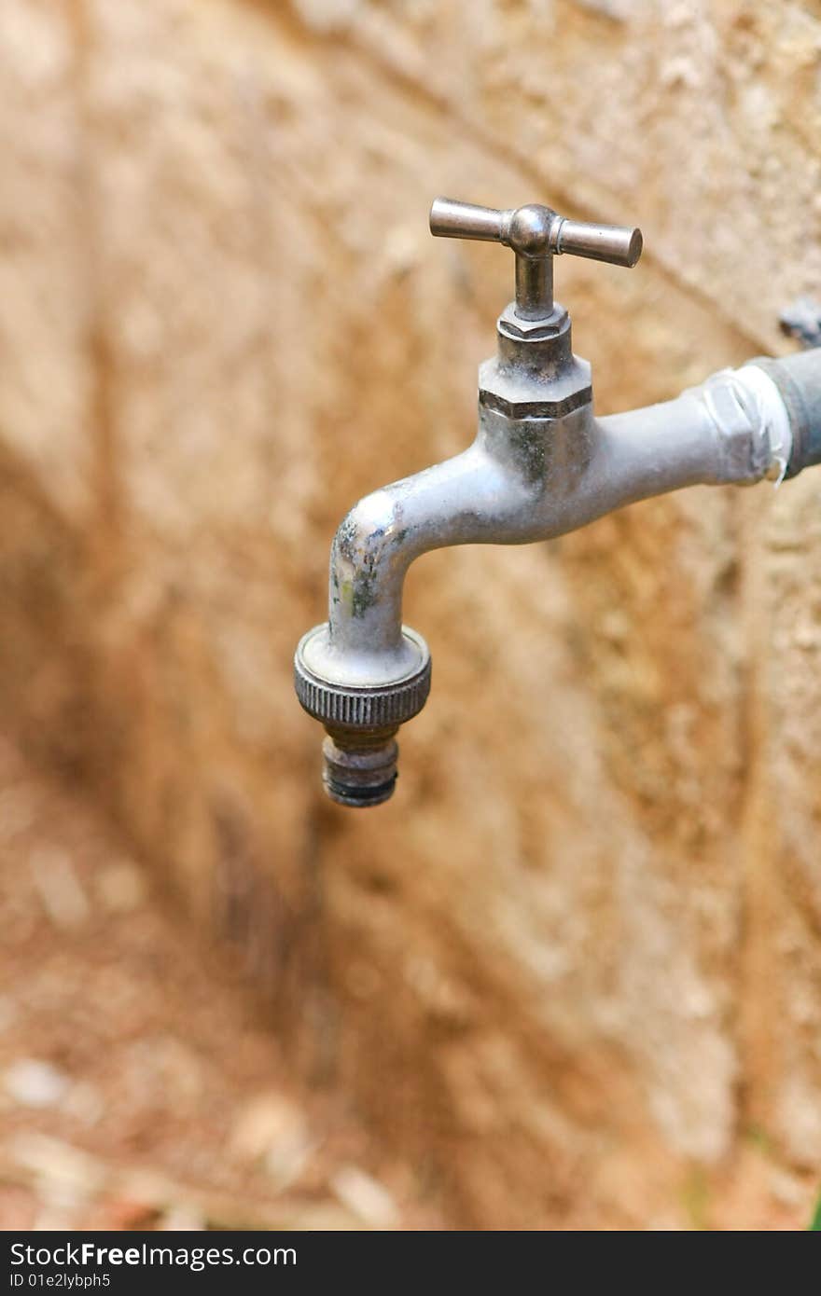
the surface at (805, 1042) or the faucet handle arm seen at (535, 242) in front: faucet handle arm seen at (535, 242)
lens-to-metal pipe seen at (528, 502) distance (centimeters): 57.8
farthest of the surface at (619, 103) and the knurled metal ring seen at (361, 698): surface at (619, 103)
